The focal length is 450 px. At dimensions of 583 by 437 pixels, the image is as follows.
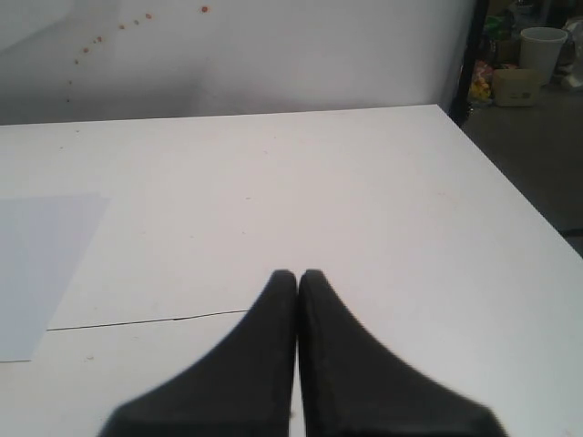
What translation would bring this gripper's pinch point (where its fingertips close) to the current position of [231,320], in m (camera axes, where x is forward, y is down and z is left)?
(0.226, 0.059, 0.047)

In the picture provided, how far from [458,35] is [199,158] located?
0.448 metres

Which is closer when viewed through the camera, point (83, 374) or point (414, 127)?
point (83, 374)

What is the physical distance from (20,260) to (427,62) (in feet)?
2.036

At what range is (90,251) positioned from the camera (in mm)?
417

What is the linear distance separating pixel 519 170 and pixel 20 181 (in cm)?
200.7

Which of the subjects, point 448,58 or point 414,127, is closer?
point 414,127

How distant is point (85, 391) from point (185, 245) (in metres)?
0.155

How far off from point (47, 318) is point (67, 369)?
5.8 cm

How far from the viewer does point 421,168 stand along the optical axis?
1.775 feet

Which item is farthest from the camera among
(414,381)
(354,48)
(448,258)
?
(354,48)

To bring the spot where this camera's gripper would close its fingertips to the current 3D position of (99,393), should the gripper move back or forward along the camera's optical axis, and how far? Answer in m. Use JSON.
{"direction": "forward", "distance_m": 0.177}

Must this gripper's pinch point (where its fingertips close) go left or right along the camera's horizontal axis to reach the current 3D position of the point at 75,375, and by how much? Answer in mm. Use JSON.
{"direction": "left", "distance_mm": 148}

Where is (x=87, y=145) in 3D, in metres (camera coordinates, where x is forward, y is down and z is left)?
(0.600, -0.073, 0.270)

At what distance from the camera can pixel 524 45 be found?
2.865 meters

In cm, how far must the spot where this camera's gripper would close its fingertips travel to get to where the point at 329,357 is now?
4.7

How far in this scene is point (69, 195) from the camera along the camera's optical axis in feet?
1.634

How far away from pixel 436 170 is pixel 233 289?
296mm

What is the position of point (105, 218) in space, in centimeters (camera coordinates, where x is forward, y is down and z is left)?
(46.1, 1.8, 19.0)

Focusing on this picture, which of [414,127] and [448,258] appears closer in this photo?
[448,258]

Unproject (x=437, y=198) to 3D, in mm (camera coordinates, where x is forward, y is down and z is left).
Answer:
(486, -1, -158)

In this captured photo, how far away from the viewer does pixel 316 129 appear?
63.7 cm

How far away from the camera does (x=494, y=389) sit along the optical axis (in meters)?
0.296

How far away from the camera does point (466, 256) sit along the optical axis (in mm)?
407

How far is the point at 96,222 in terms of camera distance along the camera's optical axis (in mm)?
455

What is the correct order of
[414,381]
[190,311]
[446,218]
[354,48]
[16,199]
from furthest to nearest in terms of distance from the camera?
[354,48], [16,199], [446,218], [190,311], [414,381]

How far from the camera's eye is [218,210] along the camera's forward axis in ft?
1.542
